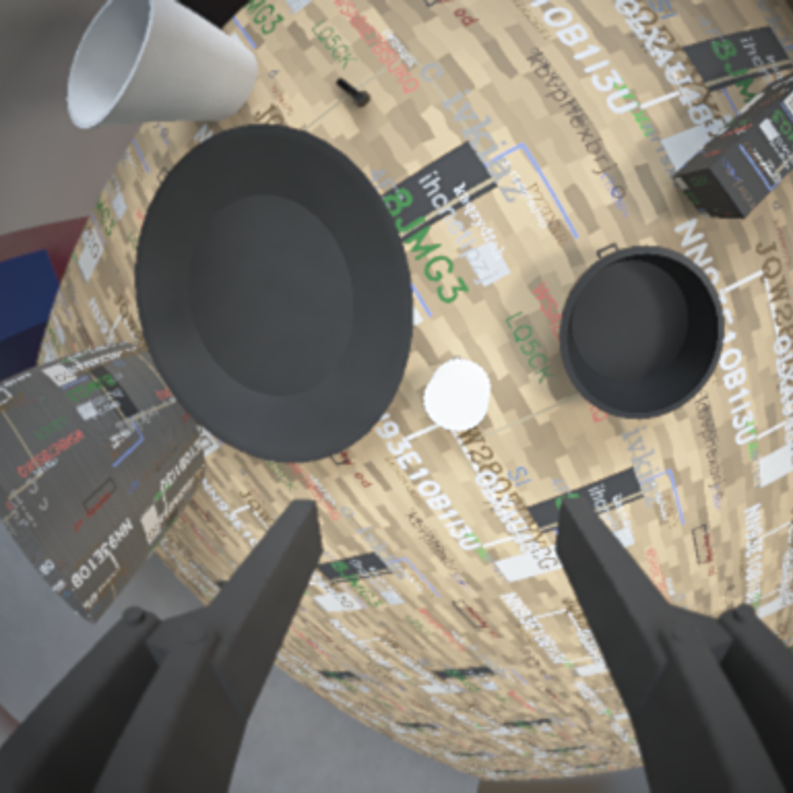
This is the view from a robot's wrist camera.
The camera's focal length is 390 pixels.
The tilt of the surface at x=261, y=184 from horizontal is 26°.
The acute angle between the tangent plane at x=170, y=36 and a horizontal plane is 83°.
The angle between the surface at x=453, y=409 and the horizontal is 0°.
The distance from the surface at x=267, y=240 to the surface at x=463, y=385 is 15.8 centimeters.
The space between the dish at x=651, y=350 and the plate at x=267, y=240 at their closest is 7.6 centimeters.
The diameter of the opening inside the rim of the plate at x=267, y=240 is 22.9 centimeters.
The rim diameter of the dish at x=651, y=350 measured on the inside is 8.5 centimeters.
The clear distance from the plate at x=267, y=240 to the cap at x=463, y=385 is 1.5 centimeters.
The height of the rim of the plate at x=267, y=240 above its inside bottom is 2.2 centimeters.
